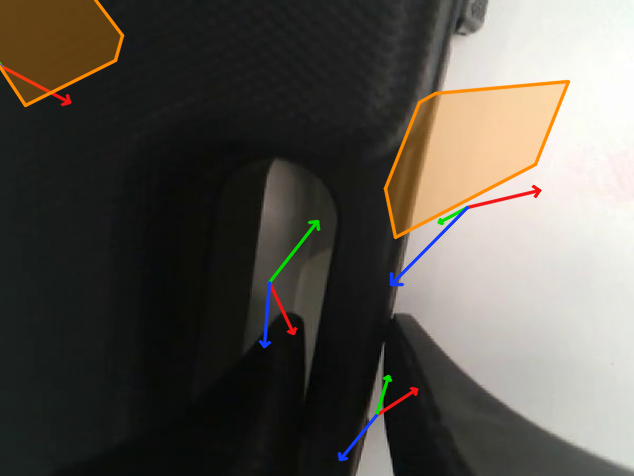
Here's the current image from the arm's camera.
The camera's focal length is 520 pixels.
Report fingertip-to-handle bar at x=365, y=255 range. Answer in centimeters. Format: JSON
{"value_cm": 3.4}
